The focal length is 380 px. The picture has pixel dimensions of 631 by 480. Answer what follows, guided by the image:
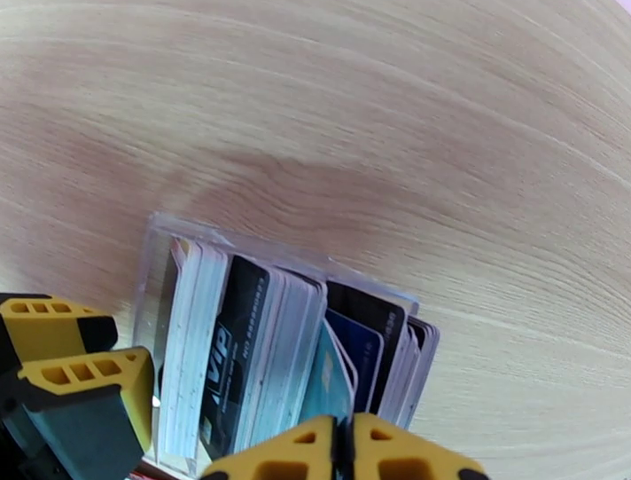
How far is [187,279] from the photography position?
4.74 inches

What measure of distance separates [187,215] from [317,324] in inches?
3.73

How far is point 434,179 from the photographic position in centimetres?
18.6

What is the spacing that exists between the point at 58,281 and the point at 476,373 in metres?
0.245

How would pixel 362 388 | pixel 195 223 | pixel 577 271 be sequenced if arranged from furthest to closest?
pixel 577 271
pixel 195 223
pixel 362 388

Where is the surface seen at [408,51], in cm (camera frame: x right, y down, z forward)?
(4.9, -10.3, 18.1)

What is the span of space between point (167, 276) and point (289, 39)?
13.6cm

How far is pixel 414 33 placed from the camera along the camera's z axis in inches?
7.11

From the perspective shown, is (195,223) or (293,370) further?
(195,223)

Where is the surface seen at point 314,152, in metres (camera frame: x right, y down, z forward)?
(-0.001, -0.043, 0.179)

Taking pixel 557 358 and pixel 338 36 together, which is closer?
pixel 338 36

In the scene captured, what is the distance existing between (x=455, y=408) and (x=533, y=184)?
0.462 ft

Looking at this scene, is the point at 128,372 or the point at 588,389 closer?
the point at 128,372

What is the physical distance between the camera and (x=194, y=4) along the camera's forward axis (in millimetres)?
168

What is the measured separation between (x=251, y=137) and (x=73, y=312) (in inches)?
4.77

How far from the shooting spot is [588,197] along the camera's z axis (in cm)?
19.6

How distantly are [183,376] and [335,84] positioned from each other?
151 millimetres

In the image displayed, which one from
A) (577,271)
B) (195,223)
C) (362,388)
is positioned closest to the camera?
(362,388)

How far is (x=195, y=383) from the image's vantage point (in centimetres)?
12.3

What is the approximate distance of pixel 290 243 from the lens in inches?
7.10

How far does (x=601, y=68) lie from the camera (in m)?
0.194

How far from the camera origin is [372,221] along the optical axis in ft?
0.603

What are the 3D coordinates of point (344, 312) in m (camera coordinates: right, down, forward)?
(0.009, 0.023, 0.119)
